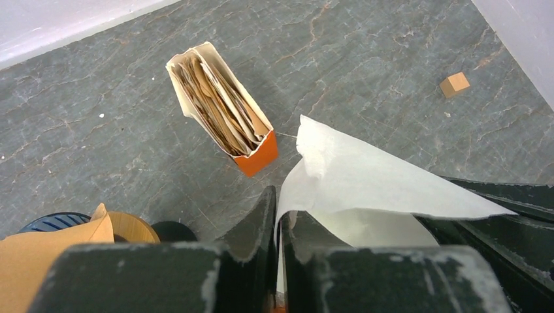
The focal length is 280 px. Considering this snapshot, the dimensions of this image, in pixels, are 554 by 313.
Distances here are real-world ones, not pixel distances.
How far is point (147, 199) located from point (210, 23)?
30.4 centimetres

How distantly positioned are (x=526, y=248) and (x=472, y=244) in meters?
0.021

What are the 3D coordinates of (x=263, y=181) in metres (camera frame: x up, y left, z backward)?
(-0.035, 0.026, -0.411)

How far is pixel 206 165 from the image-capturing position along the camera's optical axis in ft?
1.371

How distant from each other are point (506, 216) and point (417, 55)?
16.82 inches

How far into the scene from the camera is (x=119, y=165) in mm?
421

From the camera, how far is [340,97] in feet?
1.439

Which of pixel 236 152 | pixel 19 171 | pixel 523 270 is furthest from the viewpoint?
pixel 19 171

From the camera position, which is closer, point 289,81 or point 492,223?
point 492,223

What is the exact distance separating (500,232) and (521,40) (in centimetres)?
52.5

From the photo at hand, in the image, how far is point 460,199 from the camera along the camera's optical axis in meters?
0.102

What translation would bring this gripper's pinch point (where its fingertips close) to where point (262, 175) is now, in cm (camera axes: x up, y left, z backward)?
(-0.8, 2.6, -26.4)

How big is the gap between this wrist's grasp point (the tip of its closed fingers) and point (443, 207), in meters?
0.077

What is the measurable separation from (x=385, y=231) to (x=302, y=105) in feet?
1.023

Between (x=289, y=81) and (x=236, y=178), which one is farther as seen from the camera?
(x=289, y=81)

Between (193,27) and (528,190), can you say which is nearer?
(528,190)

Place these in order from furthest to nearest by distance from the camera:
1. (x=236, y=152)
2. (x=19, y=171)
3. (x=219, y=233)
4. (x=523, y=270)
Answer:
(x=19, y=171), (x=219, y=233), (x=236, y=152), (x=523, y=270)

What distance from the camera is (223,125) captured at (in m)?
0.302

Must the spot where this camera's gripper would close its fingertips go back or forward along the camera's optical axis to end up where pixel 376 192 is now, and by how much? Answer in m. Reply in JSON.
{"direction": "back", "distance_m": 0.041}

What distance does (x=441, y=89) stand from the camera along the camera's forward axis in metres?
0.437

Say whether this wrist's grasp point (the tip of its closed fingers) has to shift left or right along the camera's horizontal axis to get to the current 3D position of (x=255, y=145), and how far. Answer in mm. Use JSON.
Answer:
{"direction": "left", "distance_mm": 25}

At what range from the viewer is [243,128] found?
29.9cm

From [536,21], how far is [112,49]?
68.9 cm

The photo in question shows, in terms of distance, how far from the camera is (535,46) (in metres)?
0.449

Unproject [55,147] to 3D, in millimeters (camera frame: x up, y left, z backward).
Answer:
(15, 347, -429)

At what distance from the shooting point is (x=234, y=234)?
0.279 feet

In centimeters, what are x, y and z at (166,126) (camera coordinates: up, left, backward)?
(4.7, 17.6, -43.3)
